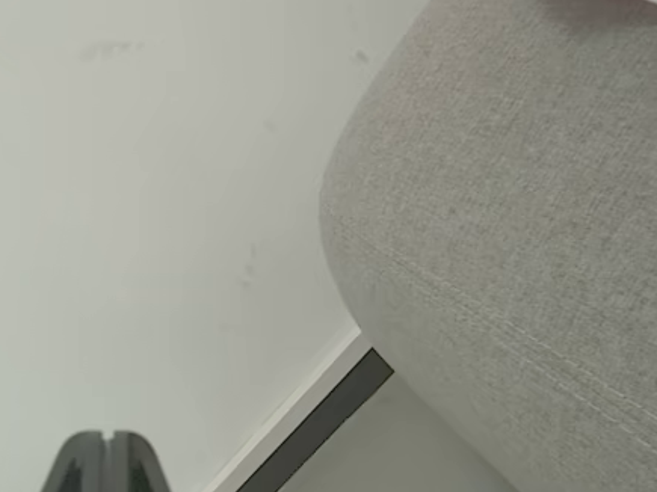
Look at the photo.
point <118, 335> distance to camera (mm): 673
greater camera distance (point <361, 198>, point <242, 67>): point <242, 67>
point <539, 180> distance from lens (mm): 301
